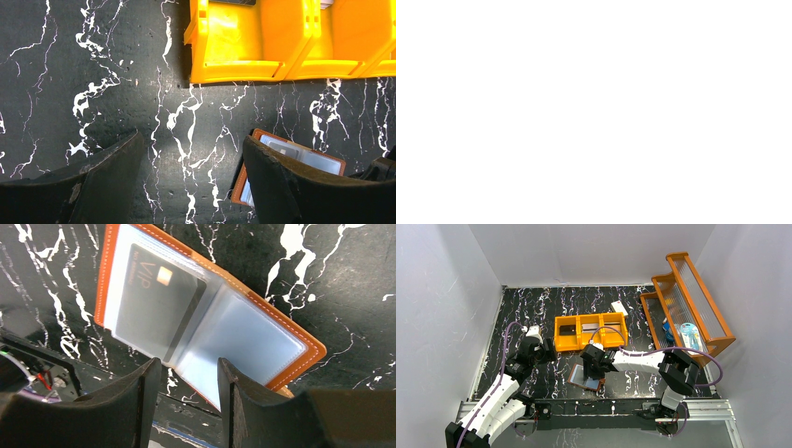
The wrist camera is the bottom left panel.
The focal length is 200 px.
Query: For a two-finger grasp, how wide is the black credit card at column 149, row 303, in cm? Leave out the unit.
Result: 5.3
Query: distance the black credit card at column 149, row 303 and the open card holder at column 262, row 336
Report lengths in cm. Leave out the unit.
Result: 8.1
Query: hey which is further back, the open card holder at column 262, row 336 or the black credit card at column 149, row 303
Result: black credit card
